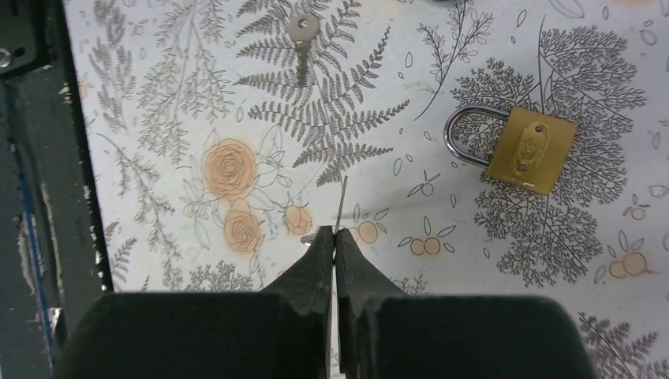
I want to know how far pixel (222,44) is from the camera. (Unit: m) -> 0.220 m
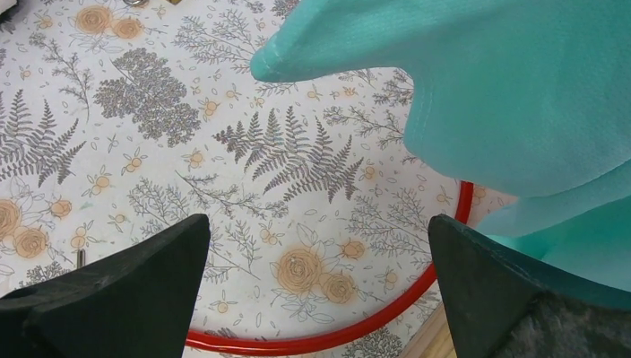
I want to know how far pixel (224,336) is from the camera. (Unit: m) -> 0.349 m
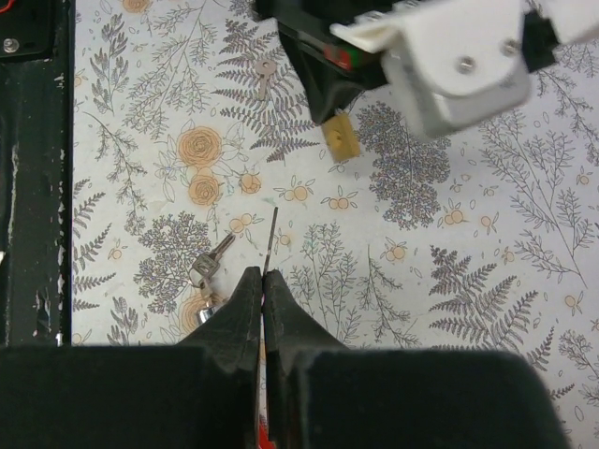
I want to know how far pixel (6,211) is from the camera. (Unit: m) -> 0.326 m
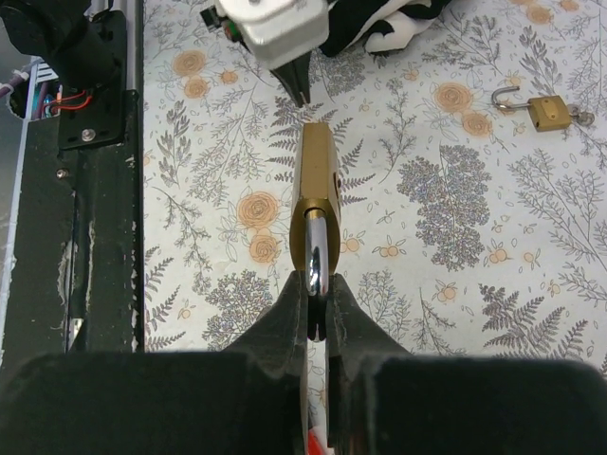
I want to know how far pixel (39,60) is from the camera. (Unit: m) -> 0.510 m
